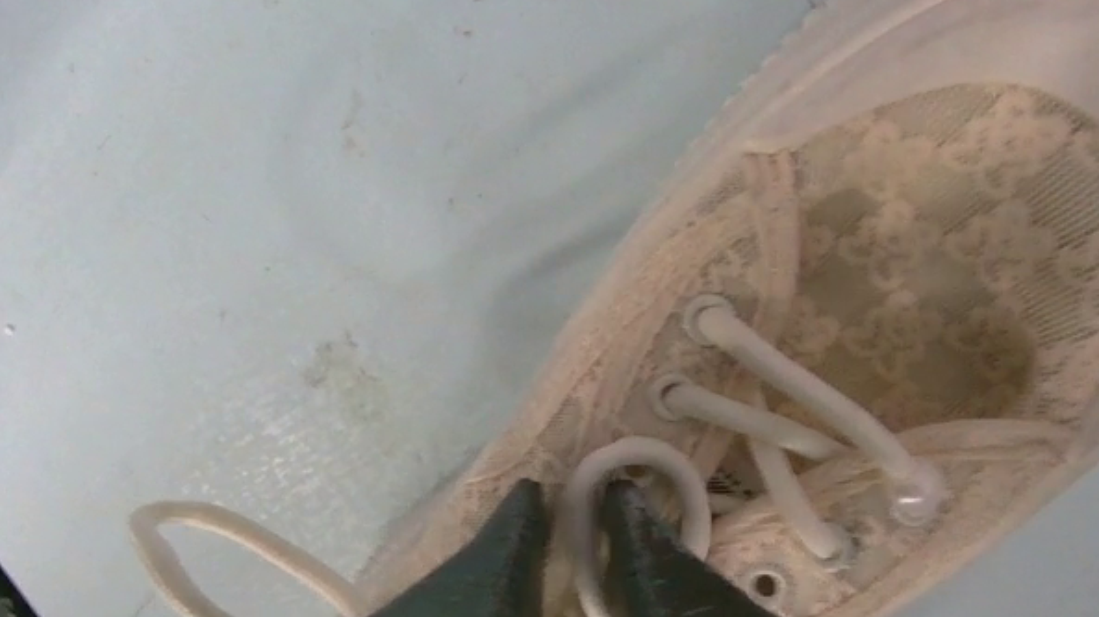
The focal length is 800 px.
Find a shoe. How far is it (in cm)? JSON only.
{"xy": [938, 254], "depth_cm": 13.3}
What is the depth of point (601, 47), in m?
0.176
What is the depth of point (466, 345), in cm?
20.8
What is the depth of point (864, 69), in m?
0.123
